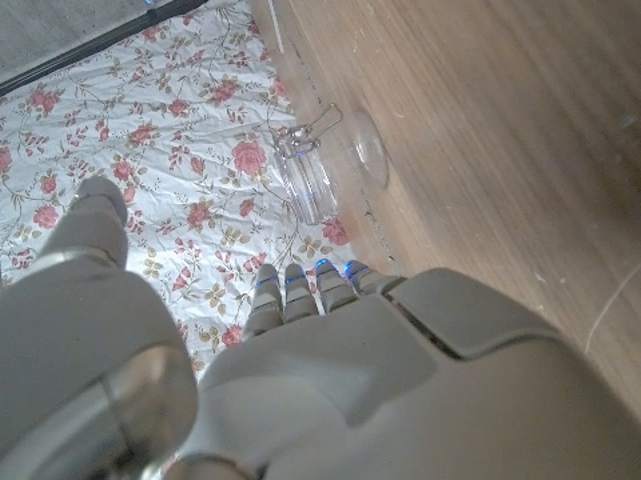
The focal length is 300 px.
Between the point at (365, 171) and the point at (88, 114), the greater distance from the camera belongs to the point at (88, 114).
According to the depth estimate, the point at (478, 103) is 14cm from the camera.
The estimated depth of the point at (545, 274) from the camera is 15cm.
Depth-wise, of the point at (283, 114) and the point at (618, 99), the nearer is the point at (618, 99).
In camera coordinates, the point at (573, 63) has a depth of 10cm.
